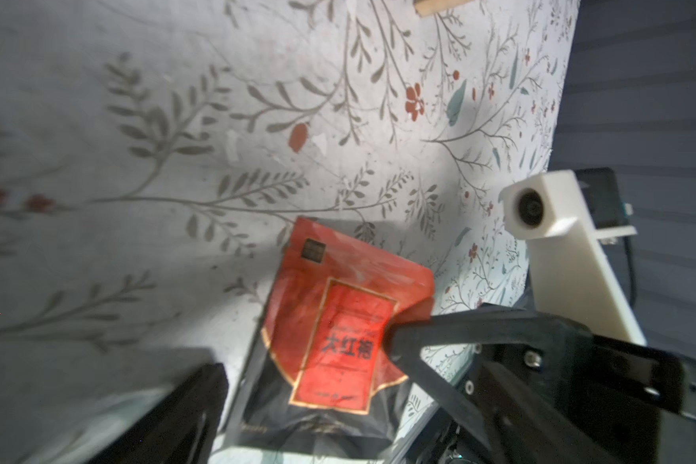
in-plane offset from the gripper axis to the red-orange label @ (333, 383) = Left: 1 centimeter, down: 3 centimeters
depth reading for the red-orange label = 12 centimeters
